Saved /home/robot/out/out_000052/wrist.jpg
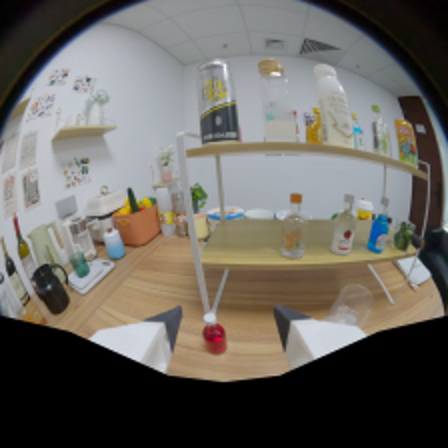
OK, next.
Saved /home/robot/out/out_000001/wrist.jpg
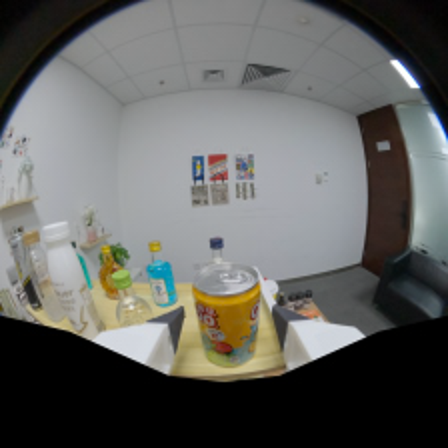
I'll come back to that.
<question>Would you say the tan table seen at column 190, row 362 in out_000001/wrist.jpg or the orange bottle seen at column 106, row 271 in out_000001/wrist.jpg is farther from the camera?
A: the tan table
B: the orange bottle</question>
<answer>B</answer>
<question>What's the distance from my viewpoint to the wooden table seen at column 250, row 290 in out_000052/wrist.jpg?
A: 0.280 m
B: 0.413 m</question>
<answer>B</answer>
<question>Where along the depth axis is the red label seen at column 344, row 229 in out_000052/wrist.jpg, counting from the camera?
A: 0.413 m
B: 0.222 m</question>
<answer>B</answer>
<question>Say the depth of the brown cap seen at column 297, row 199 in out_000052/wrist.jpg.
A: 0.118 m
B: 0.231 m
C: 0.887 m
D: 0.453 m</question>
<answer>B</answer>
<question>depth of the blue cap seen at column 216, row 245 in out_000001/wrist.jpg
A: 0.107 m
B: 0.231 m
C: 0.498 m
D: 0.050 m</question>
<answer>B</answer>
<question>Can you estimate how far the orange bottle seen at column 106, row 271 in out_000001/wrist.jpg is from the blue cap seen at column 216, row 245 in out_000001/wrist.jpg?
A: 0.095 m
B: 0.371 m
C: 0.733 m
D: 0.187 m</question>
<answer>D</answer>
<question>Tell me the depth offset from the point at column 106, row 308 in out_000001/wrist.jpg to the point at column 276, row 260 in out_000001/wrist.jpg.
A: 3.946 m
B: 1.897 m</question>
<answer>B</answer>
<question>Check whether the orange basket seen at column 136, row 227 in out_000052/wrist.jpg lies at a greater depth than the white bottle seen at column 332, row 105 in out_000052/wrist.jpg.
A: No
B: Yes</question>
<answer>B</answer>
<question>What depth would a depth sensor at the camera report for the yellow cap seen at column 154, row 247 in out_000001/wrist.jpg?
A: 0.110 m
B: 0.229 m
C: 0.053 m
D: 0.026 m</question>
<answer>B</answer>
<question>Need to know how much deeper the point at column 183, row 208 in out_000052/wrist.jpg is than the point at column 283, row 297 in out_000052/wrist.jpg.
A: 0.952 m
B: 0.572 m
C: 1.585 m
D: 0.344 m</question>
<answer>D</answer>
